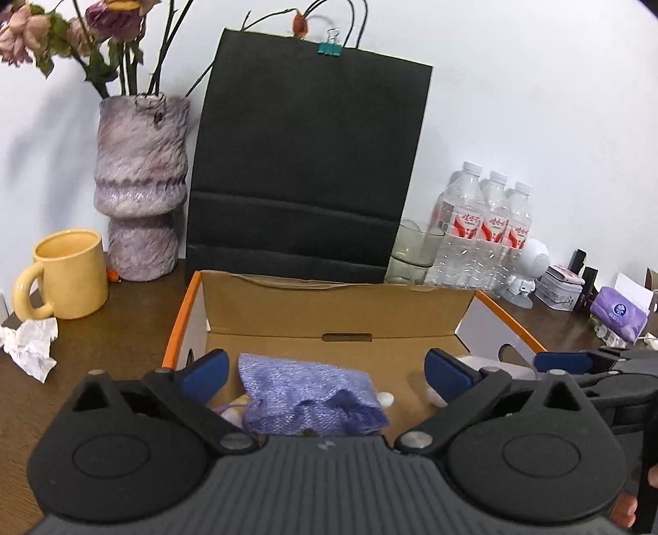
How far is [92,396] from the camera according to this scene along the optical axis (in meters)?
0.07

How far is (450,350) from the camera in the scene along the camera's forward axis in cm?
35.4

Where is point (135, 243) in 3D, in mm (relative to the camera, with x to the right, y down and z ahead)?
(-247, -42, 338)

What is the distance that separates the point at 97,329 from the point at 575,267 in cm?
93.8

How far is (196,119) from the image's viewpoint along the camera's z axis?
360 millimetres

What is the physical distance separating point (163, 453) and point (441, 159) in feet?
1.71

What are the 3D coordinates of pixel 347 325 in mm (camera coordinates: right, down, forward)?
(22, 55, 340)

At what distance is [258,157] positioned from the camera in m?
0.32

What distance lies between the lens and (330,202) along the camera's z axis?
0.35 meters

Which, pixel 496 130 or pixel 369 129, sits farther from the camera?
pixel 496 130

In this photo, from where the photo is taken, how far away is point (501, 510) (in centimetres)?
3.4

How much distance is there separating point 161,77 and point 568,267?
94.7 centimetres

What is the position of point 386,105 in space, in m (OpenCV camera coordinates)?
(0.067, -0.196, 0.309)

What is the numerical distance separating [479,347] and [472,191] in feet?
0.84

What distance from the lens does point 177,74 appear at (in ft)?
1.11

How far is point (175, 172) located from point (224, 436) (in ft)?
1.17

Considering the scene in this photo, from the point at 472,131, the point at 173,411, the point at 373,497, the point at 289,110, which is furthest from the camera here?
the point at 472,131

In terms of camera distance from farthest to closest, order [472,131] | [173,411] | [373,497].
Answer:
[472,131] > [173,411] > [373,497]

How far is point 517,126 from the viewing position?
44.2 cm

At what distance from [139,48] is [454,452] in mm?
389

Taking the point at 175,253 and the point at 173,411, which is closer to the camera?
the point at 173,411

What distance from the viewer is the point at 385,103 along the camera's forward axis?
309 millimetres
